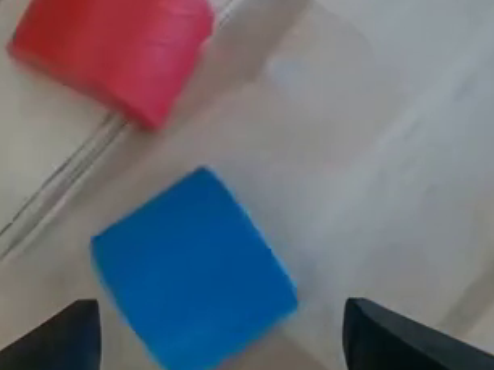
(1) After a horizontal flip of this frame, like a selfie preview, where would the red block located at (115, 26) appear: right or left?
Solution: right
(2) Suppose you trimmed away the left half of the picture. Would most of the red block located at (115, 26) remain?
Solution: no
